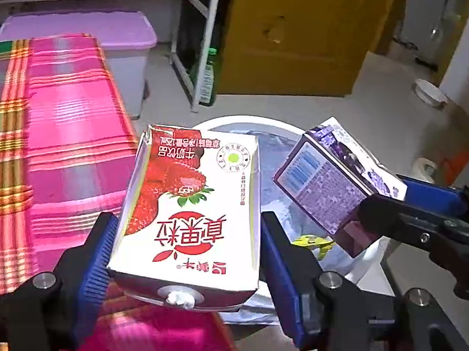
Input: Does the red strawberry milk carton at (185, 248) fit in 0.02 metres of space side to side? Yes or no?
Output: no
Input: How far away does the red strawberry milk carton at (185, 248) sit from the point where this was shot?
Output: 0.100 metres
